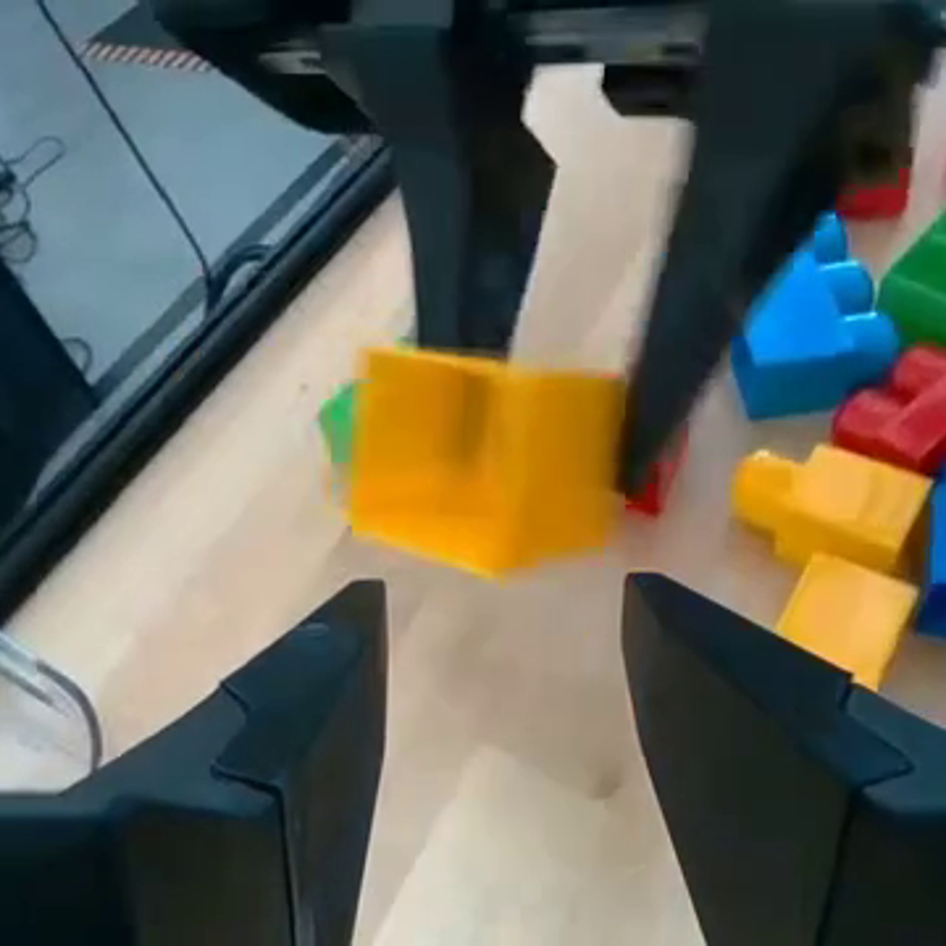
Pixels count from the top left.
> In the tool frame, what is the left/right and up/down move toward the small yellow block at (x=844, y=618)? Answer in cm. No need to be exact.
12 centimetres right / 7 centimetres down
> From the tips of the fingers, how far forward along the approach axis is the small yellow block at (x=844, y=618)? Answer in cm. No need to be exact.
13 centimetres
